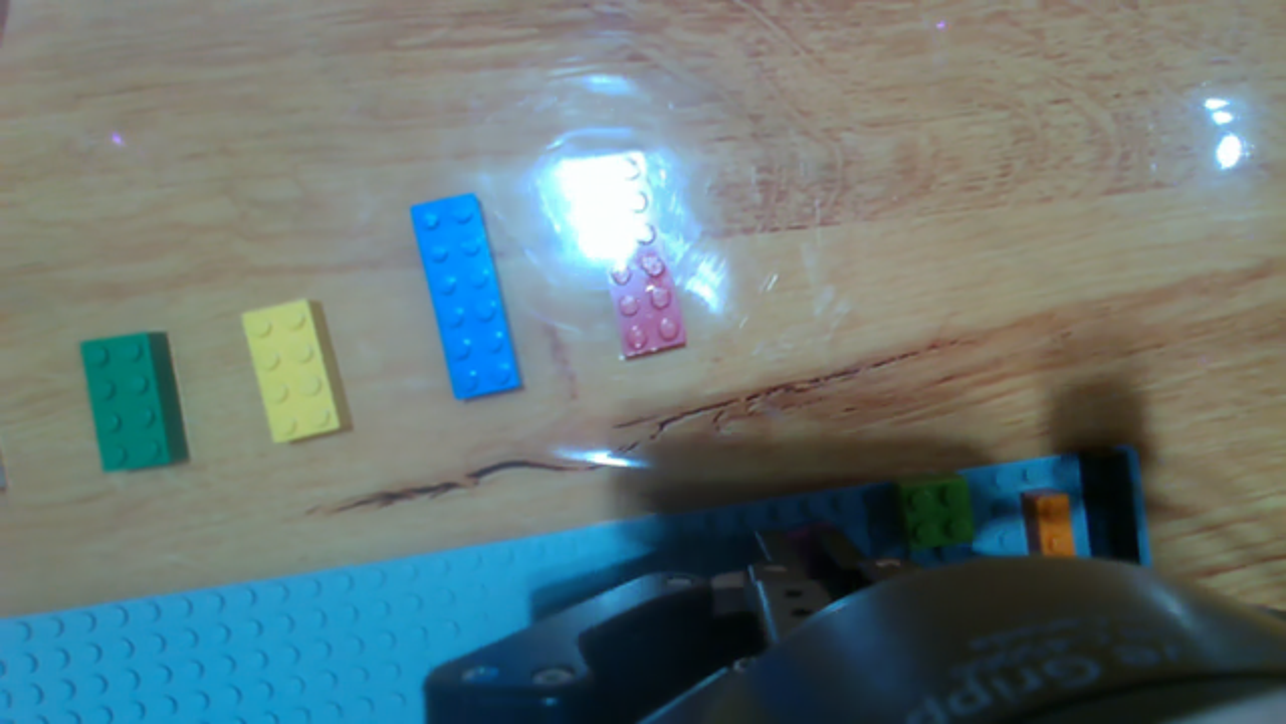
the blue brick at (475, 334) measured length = 4.8 centimetres
